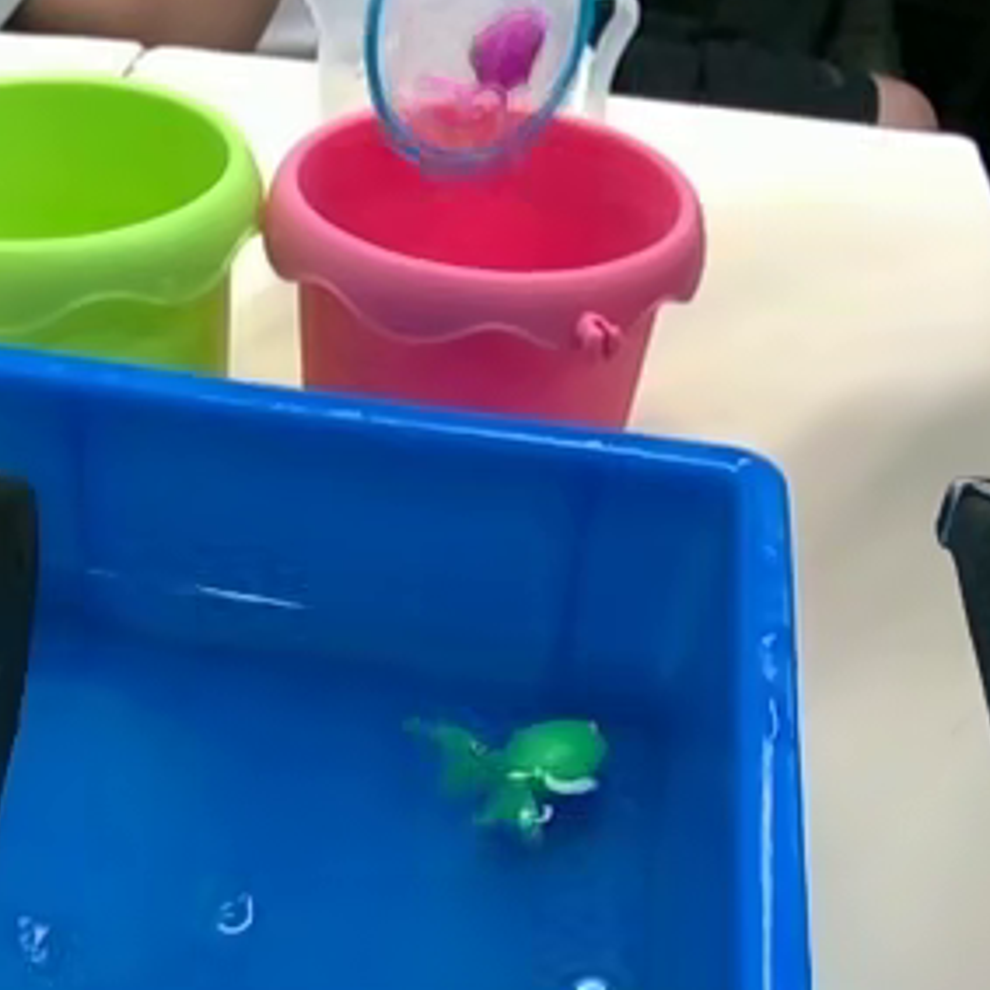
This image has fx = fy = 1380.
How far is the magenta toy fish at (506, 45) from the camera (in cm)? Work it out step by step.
Physical span ~ 2.2 cm
Edge pixels: (492, 89), (519, 9)
Apparent span = sqrt((519 - 492)**2 + (89 - 9)**2) = 84 px
Depth = focal length * physical span / apparent span = 1380 * 2.2 / 84 = 36.1 cm
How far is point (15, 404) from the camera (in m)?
0.31
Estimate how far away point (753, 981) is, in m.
0.20
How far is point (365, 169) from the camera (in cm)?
39.3
